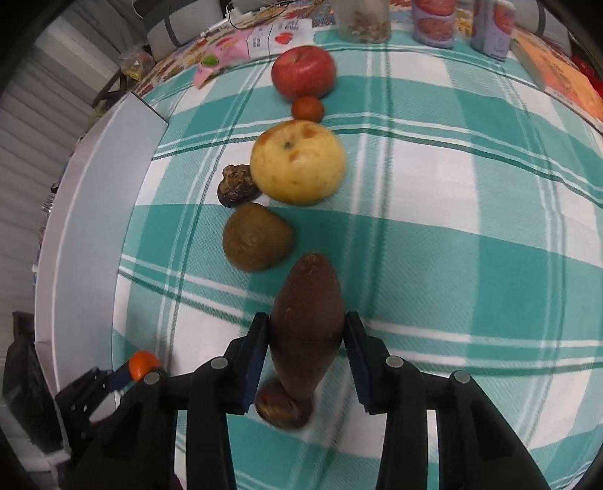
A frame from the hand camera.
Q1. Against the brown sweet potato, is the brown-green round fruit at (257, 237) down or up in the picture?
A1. up

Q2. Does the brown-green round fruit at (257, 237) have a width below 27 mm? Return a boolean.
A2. false

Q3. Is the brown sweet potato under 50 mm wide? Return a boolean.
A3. true

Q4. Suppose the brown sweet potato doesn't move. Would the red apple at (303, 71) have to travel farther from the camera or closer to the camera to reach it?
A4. closer

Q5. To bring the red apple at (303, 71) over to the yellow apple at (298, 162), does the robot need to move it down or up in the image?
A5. down

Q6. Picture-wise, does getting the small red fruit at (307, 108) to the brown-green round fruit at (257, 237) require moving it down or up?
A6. down

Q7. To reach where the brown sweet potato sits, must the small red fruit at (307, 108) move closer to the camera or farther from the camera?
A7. closer

